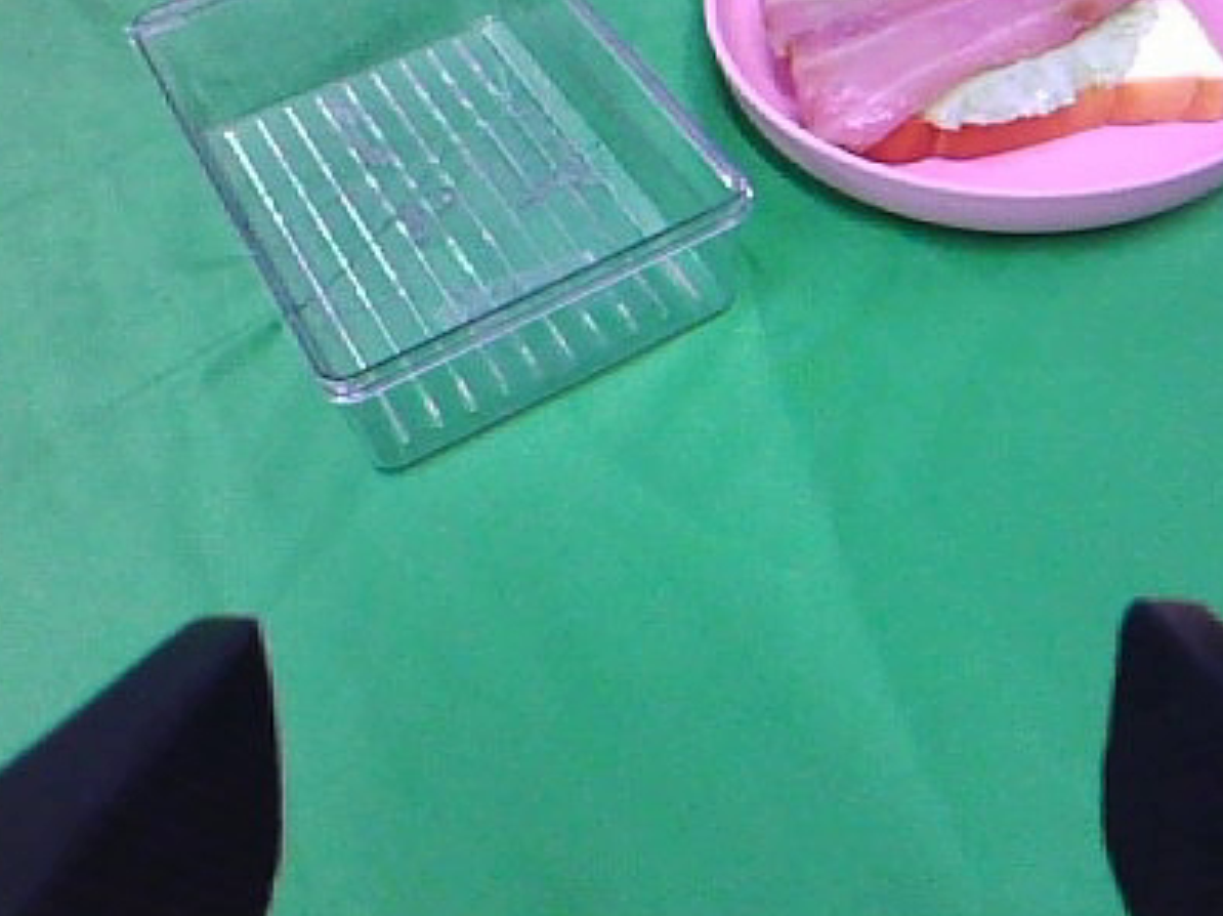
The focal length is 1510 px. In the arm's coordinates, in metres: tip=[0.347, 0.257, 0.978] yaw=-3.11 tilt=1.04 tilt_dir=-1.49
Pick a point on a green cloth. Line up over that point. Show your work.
Green cloth: at (696, 690)
Where the gripper would land: below the image
Gap right in the image: about -0.009 m
Gap up in the image: about 0.117 m
Image right, in the arm's axes = (cos(yaw), sin(yaw)) = (cos(-3.11), sin(-3.11)) = (-1.000, -0.032)
Image up, in the arm's axes = (-sin(yaw), cos(yaw)) = (0.032, -1.000)
Move = gap right * image right + gap up * image up = -0.009 * (-1.000, -0.032) + 0.117 * (0.032, -1.000) = (0.013, -0.117) m
Goal = tip + move = (0.347, 0.257) + (0.013, -0.117) = (0.360, 0.140) m
Distance to move = sqrt(0.013^2 + (-0.117)^2) = 0.118 m
Lined up before moving (within 0.02 m)? 0.118 >= 0.02, so no
